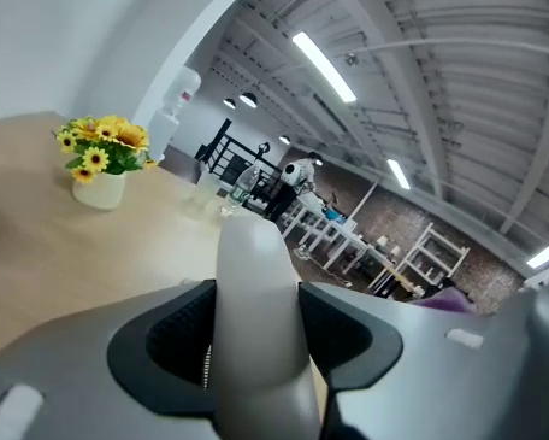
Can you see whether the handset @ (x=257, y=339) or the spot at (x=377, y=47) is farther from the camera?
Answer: spot at (x=377, y=47)
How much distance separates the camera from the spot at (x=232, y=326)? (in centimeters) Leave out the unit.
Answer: 8.3
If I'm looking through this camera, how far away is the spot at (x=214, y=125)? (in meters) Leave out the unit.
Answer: 4.882
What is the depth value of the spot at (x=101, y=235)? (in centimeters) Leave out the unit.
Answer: 23.2
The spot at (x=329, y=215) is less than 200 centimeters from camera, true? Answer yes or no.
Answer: no
